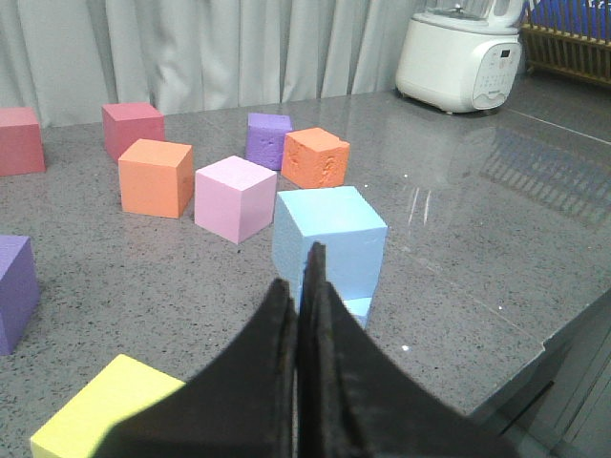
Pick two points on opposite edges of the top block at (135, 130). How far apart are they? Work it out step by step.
True size ≈ 7.6 cm
Edges: (104, 133), (163, 129)
Size in the image = √((163 - 104)² + (133 - 129)²) = 59 px
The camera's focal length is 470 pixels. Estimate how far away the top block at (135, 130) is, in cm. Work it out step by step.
Depth = focal length · true size / size in the image = 470 · 7.6 / 59 = 60.5 cm
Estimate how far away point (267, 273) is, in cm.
44.1
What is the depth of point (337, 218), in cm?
31.2
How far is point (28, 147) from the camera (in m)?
0.536
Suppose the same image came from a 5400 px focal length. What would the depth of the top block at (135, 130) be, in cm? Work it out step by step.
Depth = focal length · true size / size in the image = 5400 · 7.6 / 59 = 695.6 cm
